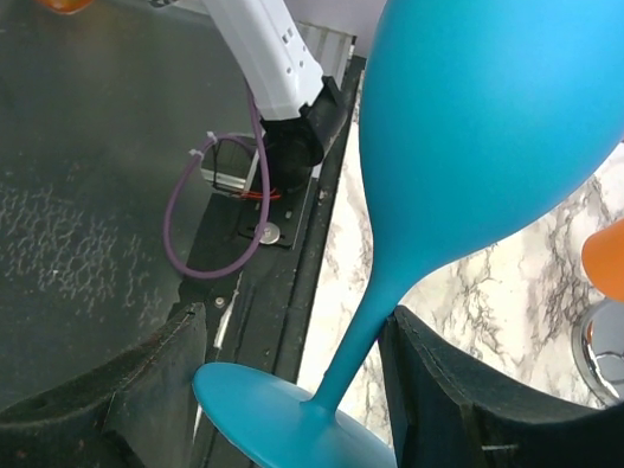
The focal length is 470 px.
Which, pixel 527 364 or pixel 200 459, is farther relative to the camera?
pixel 527 364

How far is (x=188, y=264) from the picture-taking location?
52.9 centimetres

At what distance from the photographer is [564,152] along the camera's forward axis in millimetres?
109

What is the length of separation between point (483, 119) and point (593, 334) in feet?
1.809

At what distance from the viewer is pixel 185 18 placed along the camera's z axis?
71.0 centimetres

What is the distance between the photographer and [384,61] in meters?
0.118

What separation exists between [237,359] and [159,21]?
1.684 ft

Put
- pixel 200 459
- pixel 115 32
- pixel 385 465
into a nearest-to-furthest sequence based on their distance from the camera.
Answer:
1. pixel 385 465
2. pixel 200 459
3. pixel 115 32

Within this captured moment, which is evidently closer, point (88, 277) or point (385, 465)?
point (385, 465)

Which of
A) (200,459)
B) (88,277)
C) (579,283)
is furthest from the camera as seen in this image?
(579,283)

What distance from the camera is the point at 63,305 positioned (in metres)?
0.488

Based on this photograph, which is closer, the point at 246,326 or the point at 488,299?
the point at 246,326

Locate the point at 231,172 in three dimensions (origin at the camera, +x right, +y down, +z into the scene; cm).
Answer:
(-10.1, -7.7, 59.0)

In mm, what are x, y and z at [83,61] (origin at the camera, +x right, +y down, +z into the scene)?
(-312, -236, 644)

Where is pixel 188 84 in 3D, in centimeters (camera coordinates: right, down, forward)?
(-17.0, -20.6, 65.1)

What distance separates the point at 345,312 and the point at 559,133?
44.1cm

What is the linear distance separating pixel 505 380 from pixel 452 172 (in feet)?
0.166

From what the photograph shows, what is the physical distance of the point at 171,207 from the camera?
1.809ft

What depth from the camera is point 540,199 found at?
116 millimetres

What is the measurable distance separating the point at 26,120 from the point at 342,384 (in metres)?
0.612

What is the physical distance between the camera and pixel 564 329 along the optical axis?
56.1cm

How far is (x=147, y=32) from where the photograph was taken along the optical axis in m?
0.684

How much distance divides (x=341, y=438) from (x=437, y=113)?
0.087 m
